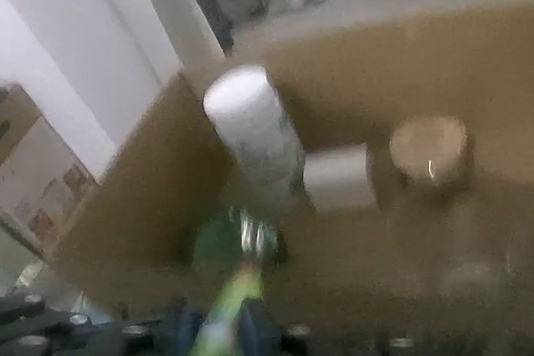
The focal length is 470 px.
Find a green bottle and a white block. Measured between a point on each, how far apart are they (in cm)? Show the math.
Green bottle: at (236, 239), depth ≈ 32.8 cm
White block: at (333, 182), depth ≈ 34.5 cm
Difference in the image plane ≈ 8.5 cm
Depth difference = 34.5 − 32.8 = 1.7 cm
Total distance = √(difference in the image plane² + depth difference²) = √(8.5² + 1.7²) = 8.7 cm
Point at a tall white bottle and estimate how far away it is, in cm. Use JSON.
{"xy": [255, 129], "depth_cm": 34.6}
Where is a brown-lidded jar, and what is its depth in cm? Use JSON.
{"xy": [428, 157], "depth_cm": 30.3}
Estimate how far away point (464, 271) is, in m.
0.27
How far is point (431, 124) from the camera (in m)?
0.32
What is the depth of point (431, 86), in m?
0.33
